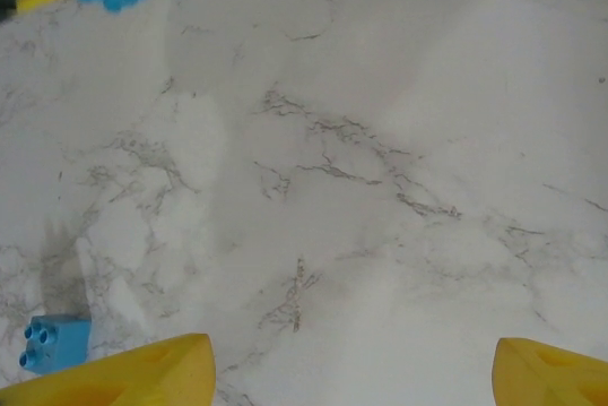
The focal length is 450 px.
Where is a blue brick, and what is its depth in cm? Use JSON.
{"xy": [55, 347], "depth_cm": 25.8}
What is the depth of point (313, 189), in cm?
21.8
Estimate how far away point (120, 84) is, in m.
0.305
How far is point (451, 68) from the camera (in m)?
0.195
